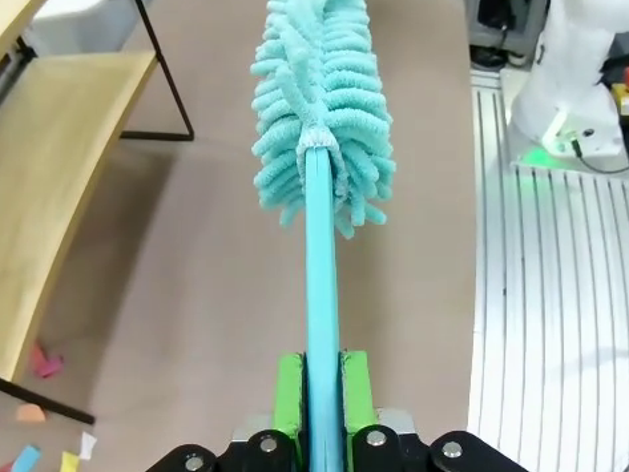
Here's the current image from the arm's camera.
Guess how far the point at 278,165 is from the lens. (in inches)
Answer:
8.1 inches
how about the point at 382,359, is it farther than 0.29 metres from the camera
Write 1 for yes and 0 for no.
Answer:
1
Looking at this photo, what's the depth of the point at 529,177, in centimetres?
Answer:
76.2 centimetres
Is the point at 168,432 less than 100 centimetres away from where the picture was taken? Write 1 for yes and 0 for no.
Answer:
1
